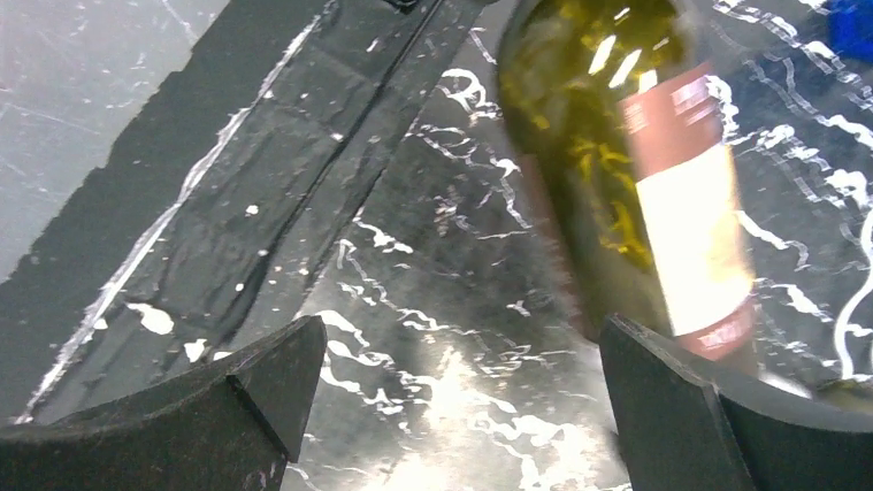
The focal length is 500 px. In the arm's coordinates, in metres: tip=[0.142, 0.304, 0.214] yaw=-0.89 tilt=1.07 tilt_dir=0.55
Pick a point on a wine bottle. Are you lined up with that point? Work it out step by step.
Wine bottle: at (604, 97)
Spot straight below the gripper: (393, 341)
Offset right in the picture ≈ 0.041 m
Offset up in the picture ≈ 0.070 m
Picture right, in the arm's axes = (cos(yaw), sin(yaw)) = (cos(-0.89), sin(-0.89)) = (0.629, -0.777)
Picture up, in the arm's axes = (-sin(yaw), cos(yaw)) = (0.777, 0.629)
Move = offset right × picture right + offset up × picture up = 0.041 × (0.629, -0.777) + 0.070 × (0.777, 0.629) = (0.080, 0.012) m
Goal = tip + move = (0.142, 0.304) + (0.080, 0.012) = (0.222, 0.316) m
Distance to move = √(0.080² + 0.012²) = 0.081 m
Lined up (within 0.02 m)? 0.081 ≥ 0.02, so no
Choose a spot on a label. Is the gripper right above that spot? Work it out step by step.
Label: at (679, 151)
Spot straight below the gripper: (393, 341)
Offset right in the picture ≈ 0.066 m
Offset up in the picture ≈ 0.053 m
Picture right, in the arm's axes = (cos(yaw), sin(yaw)) = (cos(-0.89), sin(-0.89)) = (0.629, -0.777)
Picture up, in the arm's axes = (-sin(yaw), cos(yaw)) = (0.777, 0.629)
Move = offset right × picture right + offset up × picture up = 0.066 × (0.629, -0.777) + 0.053 × (0.777, 0.629) = (0.083, -0.018) m
Goal = tip + move = (0.142, 0.304) + (0.083, -0.018) = (0.225, 0.286) m
Distance to move = √(0.083² + (-0.018)²) = 0.085 m
Lined up (within 0.02 m)? 0.085 ≥ 0.02, so no
